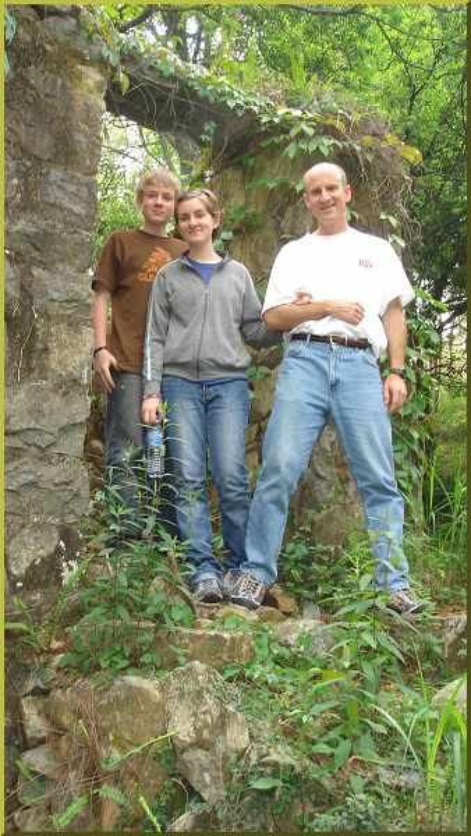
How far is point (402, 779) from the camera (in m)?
2.406
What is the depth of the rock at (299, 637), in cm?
307.4
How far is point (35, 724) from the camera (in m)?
2.957
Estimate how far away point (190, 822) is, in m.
2.428
